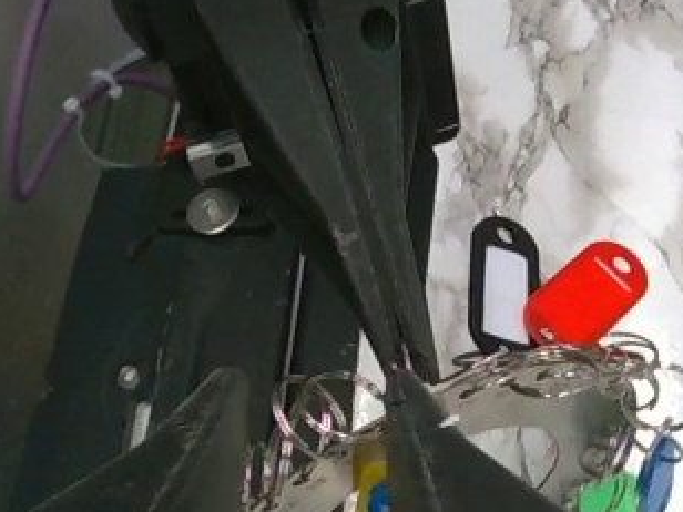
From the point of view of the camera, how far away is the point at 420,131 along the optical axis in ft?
0.805

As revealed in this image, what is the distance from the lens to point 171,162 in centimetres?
50.5

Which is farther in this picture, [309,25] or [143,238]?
[143,238]

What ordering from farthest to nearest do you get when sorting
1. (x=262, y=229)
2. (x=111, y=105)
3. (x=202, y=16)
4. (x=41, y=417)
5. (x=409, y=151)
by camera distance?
(x=111, y=105)
(x=262, y=229)
(x=41, y=417)
(x=409, y=151)
(x=202, y=16)

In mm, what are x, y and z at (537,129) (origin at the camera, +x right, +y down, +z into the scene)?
(106, -68, 471)

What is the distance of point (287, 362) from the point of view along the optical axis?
425 mm

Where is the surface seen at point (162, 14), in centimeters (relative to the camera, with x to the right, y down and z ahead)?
(-4.2, -5.7, 20.8)

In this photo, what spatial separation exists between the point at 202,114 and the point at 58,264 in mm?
272

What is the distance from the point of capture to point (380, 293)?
0.198 meters

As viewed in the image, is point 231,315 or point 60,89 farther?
point 60,89

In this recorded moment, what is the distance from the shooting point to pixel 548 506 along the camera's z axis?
86 mm

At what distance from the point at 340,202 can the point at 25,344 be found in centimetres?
31.8

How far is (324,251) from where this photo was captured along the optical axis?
8.41 inches

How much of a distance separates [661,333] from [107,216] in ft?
0.993

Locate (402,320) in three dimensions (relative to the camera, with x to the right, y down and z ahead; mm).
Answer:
(14, 15, 198)

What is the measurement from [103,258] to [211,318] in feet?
0.262

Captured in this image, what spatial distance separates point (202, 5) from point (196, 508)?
124 millimetres

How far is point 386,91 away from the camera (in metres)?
0.196

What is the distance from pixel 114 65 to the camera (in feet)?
1.857

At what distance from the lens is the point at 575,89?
0.480 metres

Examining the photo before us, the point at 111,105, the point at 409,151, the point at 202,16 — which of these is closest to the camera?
the point at 202,16

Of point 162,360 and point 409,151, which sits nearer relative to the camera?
point 409,151

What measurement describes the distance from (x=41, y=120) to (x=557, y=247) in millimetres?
330
